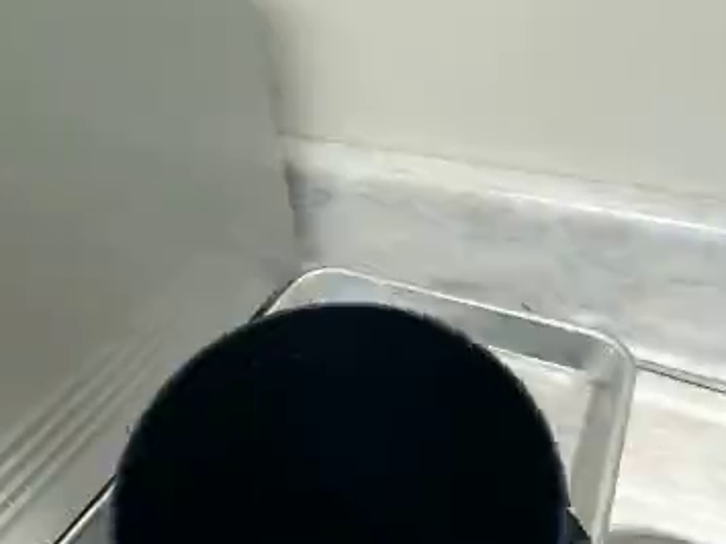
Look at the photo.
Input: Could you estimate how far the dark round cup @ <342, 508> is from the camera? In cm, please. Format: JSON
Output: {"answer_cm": 15.4}
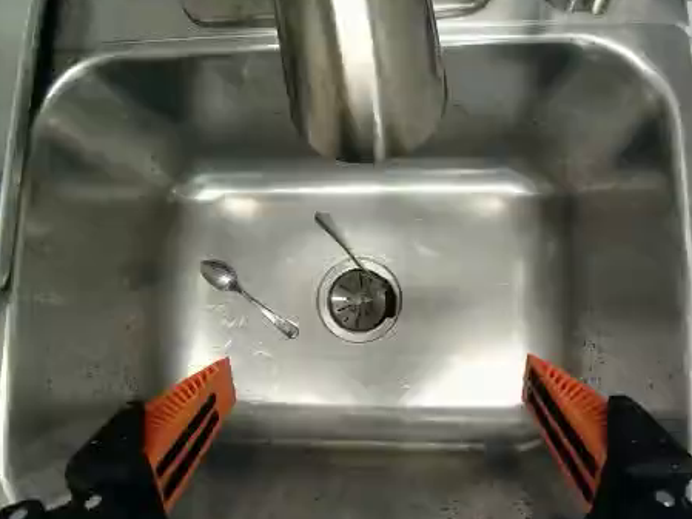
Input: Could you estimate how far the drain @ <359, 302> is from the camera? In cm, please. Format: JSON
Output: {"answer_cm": 50.5}
